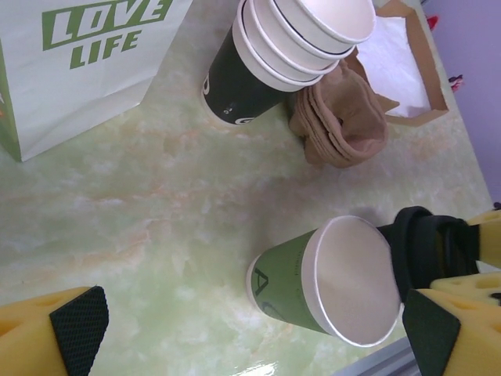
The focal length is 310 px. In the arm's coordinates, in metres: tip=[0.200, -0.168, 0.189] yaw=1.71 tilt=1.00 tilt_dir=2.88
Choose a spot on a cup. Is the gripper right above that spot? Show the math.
Cup: pixel (296, 280)
Where the gripper would land: (134, 297)
Error right in the picture ≈ 0.088 m
Error up in the picture ≈ 0.012 m
Picture right, in the arm's axes = (cos(yaw), sin(yaw)) = (cos(1.71), sin(1.71)) = (-0.139, 0.990)
Picture up, in the arm's axes = (-sin(yaw), cos(yaw)) = (-0.990, -0.139)
Move = error right · picture right + error up · picture up = 0.088 · (-0.139, 0.990) + 0.012 · (-0.990, -0.139) = (-0.024, 0.085) m
New position = tip + move = (0.200, -0.168) + (-0.024, 0.085) = (0.176, -0.083) m
Length of the move = √((-0.024)² + 0.085²) = 0.088 m
Lined up (within 0.02 m)? 0.088 ≥ 0.02, so no
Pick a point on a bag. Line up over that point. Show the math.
Bag: pixel (81, 60)
Where the gripper would land: (134, 297)
Error right in the picture ≈ -0.067 m
Error up in the picture ≈ 0.117 m
Picture right, in the arm's axes = (cos(yaw), sin(yaw)) = (cos(1.71), sin(1.71)) = (-0.139, 0.990)
Picture up, in the arm's axes = (-sin(yaw), cos(yaw)) = (-0.990, -0.139)
Move = error right · picture right + error up · picture up = -0.067 · (-0.139, 0.990) + 0.117 · (-0.990, -0.139) = (-0.107, -0.083) m
New position = tip + move = (0.200, -0.168) + (-0.107, -0.083) = (0.093, -0.251) m
Length of the move = √((-0.107)² + (-0.083)²) = 0.135 m
Lined up to begin with (within 0.02 m)? 0.135 ≥ 0.02, so no
